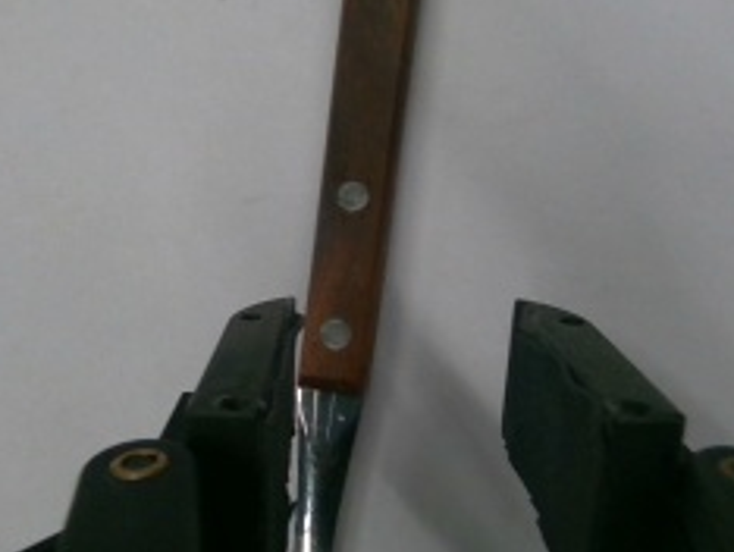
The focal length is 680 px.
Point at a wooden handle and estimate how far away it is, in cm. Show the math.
Position in the image: (334, 308)
Endpoints: (327, 152), (395, 161)
Apparent span = √((395 − 327)² + (161 − 152)²) = 69 px
True span ≈ 1.3 cm
Depth = focal length × true span / apparent span = 680 × 1.3 / 69 = 12.8 cm
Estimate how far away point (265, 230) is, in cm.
14.1
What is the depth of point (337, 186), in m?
0.13
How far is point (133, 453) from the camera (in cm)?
6.8
